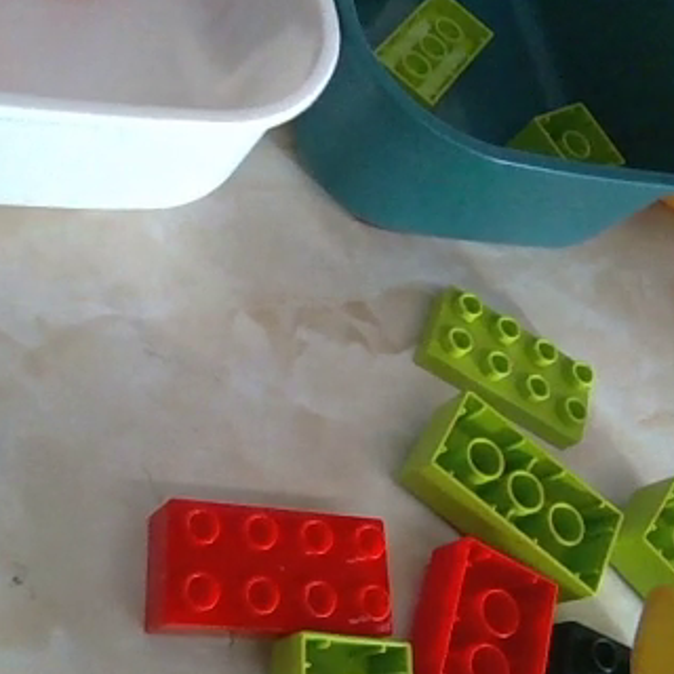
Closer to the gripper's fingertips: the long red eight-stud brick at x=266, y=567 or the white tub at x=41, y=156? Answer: the long red eight-stud brick
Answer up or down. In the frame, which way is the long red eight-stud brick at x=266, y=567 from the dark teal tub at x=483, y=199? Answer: down
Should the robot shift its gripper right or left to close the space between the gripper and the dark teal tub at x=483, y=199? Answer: right
